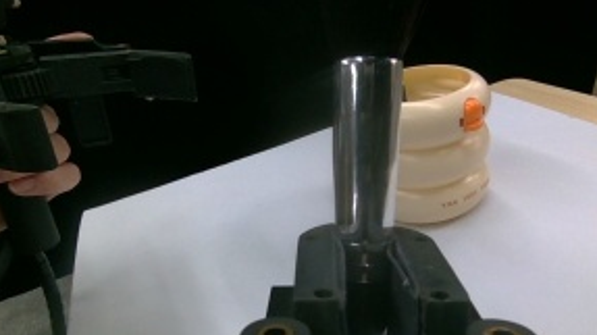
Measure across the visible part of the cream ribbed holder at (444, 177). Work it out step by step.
Actual span ≈ 12.4 cm
Edges: (440, 220), (448, 64)
Apparent span = √((448 - 440)² + (220 - 64)²) = 156 px
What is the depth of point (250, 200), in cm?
44.5
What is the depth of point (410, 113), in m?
0.297
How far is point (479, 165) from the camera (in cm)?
33.2
